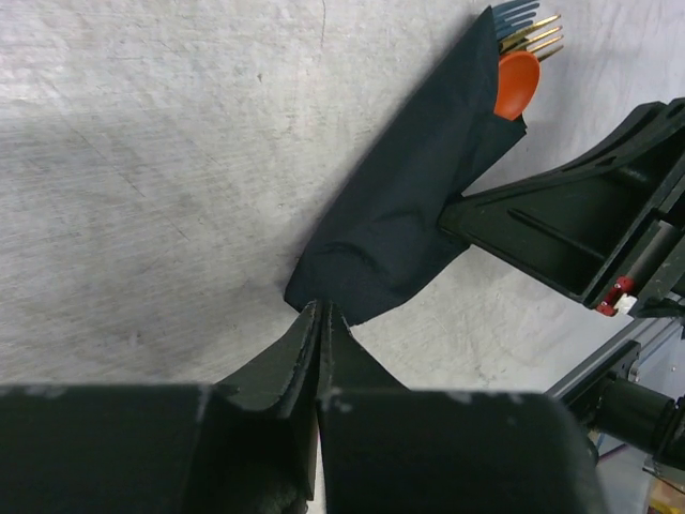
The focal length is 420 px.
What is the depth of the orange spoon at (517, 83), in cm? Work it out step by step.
Actual span ≈ 3.3 cm
Endpoints: (514, 117), (521, 51)
Span in the image = sqrt((521 - 514)^2 + (117 - 51)^2) = 66 px
Distance = focal length * actual span / span in the image = 420 * 3.3 / 66 = 21.0 cm
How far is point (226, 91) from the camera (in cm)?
15.2
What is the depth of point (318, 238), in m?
0.179
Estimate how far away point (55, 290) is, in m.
0.134
